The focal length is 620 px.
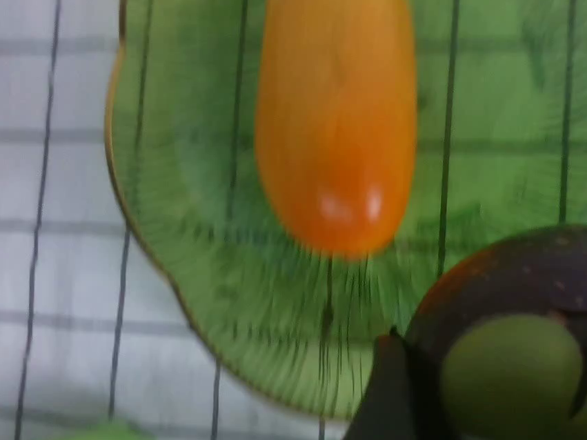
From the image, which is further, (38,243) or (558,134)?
(38,243)

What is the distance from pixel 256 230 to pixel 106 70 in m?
0.109

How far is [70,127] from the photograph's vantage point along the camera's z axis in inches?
12.01

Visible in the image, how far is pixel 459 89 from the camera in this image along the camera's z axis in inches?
10.18

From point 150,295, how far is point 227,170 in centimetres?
6.7

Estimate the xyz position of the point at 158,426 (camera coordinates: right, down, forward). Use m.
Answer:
(-0.059, 0.091, 0.279)

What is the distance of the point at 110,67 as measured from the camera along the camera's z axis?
30.2cm

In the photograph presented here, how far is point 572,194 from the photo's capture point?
0.794ft

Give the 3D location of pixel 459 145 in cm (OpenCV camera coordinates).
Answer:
(6.9, -3.1, 25.7)

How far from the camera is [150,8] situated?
0.265 metres

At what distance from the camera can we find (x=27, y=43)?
12.43 inches

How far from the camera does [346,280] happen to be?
0.258 metres

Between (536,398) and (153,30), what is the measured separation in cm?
22.8

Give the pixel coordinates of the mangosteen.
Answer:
(573,303)

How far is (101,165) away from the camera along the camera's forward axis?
0.981 feet

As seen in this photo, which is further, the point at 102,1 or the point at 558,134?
the point at 102,1

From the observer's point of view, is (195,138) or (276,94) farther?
(195,138)

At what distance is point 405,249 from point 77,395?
162mm
